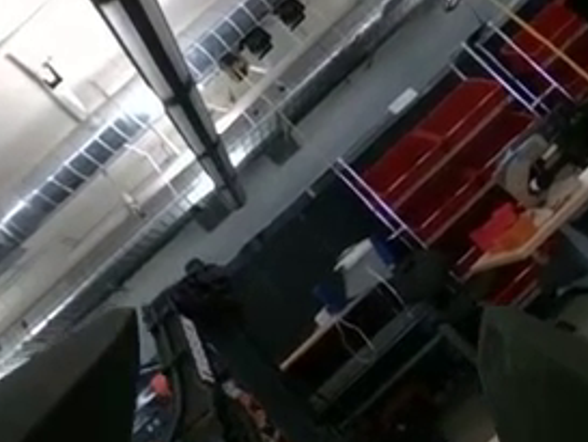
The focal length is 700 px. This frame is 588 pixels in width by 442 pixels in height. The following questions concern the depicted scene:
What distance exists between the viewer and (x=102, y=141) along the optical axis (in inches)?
155.32

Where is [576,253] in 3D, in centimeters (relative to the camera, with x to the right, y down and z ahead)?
(110.2, 12.6, 283.3)

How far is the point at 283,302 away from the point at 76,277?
4.897ft

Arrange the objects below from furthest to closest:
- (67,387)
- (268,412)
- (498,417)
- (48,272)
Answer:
(48,272), (268,412), (498,417), (67,387)

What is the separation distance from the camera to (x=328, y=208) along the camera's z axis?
4.786m

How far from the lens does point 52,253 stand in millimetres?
4708

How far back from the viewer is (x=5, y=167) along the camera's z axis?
154.84 inches

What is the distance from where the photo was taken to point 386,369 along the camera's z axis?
12.957 feet

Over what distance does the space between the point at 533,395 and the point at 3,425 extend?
64 mm

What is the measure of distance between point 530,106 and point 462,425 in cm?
203.5

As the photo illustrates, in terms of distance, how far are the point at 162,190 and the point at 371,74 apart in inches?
67.79

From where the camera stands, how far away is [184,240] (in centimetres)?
508.6

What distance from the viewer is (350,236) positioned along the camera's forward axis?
15.361ft

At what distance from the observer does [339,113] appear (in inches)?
199.42

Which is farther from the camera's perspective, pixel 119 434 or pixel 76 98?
pixel 76 98

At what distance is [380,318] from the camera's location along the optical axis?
407.9 cm

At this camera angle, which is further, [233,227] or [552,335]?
[233,227]

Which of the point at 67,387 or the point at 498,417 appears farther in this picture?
the point at 498,417

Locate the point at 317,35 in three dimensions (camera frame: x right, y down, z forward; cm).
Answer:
(15.7, -130.9, 494.5)

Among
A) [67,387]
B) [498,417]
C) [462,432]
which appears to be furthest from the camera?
[462,432]

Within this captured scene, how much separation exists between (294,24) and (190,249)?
1754 mm

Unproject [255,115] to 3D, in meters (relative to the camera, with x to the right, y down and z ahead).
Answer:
(-0.283, -0.743, 4.902)

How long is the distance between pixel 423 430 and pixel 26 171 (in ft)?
8.958
